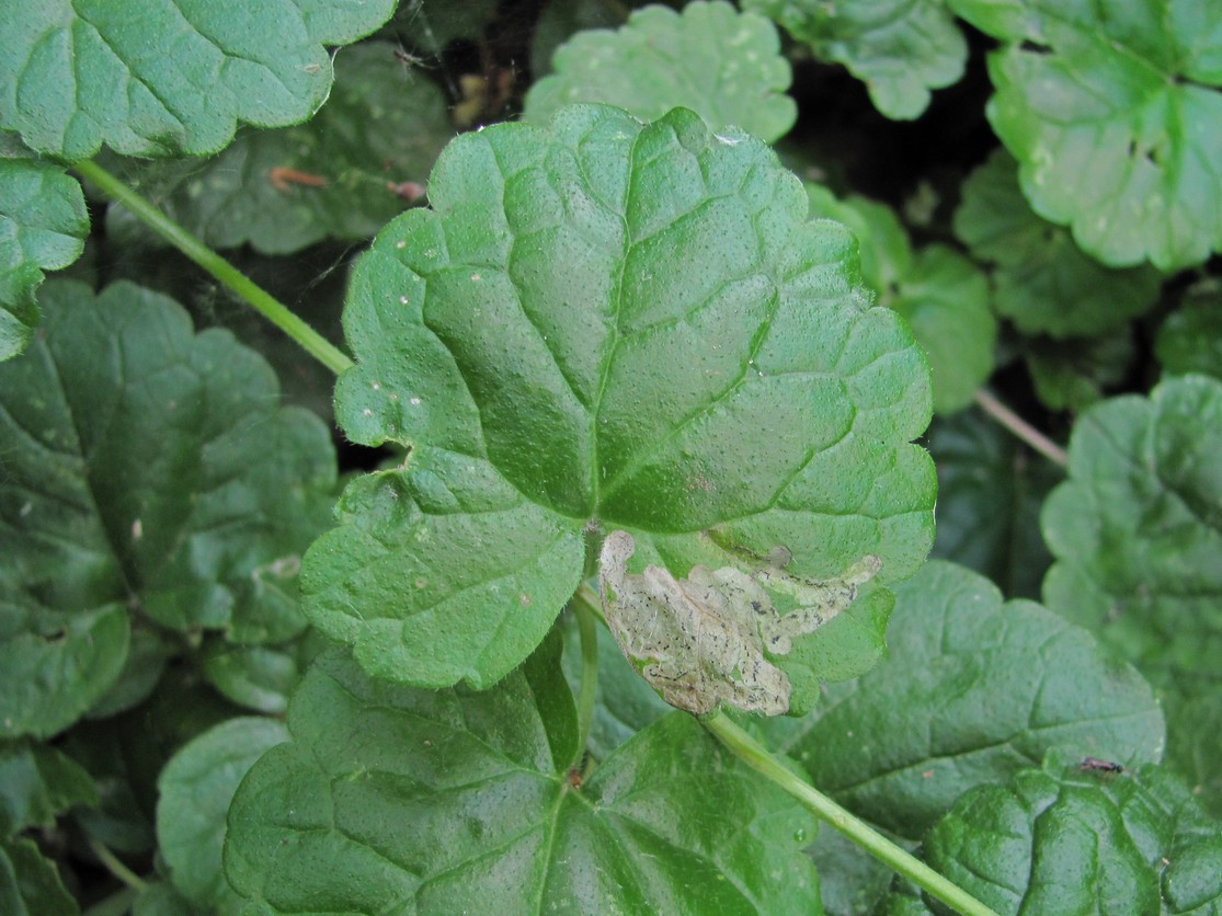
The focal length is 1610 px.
gripper opening for the glechoma hederacea leaf located at column 612, row 393:
3 centimeters
range to the glechoma hederacea leaf located at column 612, row 393:
8 centimeters
